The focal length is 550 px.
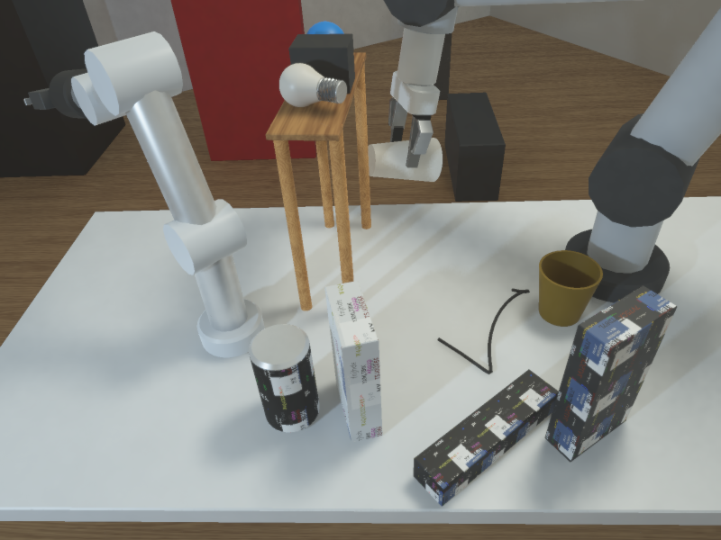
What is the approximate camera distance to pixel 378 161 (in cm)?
90.0

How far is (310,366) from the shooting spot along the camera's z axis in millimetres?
604

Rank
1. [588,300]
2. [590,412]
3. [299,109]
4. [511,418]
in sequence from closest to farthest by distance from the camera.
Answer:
[590,412] < [511,418] < [299,109] < [588,300]

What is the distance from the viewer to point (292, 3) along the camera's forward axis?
6.533 ft

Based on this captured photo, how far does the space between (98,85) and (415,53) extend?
1.467ft

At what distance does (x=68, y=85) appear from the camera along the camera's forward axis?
31.37 inches

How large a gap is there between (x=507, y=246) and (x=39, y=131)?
6.982ft

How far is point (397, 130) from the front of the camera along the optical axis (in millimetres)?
947

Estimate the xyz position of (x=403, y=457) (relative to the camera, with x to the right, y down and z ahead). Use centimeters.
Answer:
(4.8, 21.1, 61.6)

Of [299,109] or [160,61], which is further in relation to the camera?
[299,109]

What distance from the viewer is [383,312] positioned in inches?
31.23

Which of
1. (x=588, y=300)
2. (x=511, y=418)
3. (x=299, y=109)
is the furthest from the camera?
(x=588, y=300)

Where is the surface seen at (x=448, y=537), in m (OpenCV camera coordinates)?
(0.182, 0.554, 1.136)

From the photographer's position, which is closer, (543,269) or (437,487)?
(437,487)

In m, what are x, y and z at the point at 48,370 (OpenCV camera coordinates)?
(-0.420, 0.135, 0.740)

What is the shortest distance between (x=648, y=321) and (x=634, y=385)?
0.110 meters

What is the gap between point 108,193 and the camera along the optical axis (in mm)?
2258

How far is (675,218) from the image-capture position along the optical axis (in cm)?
93.3

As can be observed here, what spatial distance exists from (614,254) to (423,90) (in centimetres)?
36.4

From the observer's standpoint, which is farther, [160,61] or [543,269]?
[543,269]

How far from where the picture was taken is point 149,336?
78.0 centimetres

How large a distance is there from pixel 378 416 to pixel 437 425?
0.080 metres

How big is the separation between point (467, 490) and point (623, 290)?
1.219 ft
